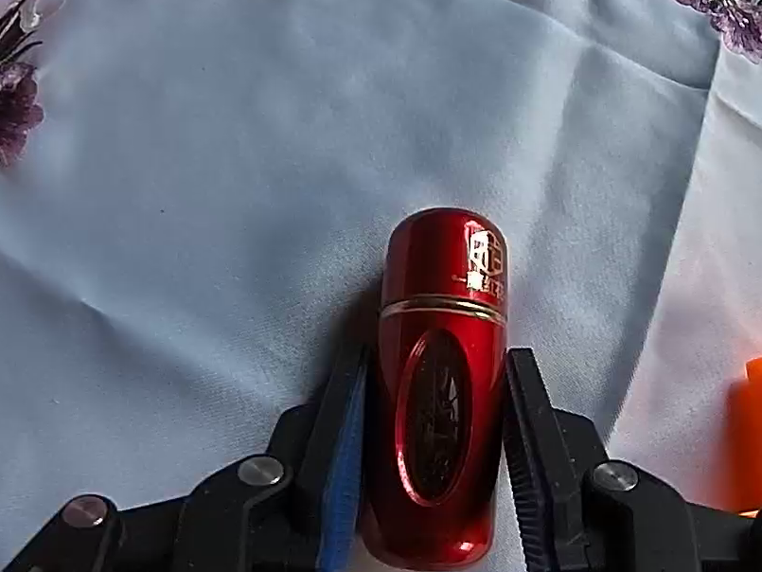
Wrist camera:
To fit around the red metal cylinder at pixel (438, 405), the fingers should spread 2.4 cm.
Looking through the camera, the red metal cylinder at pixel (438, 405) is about 9.9 cm away.
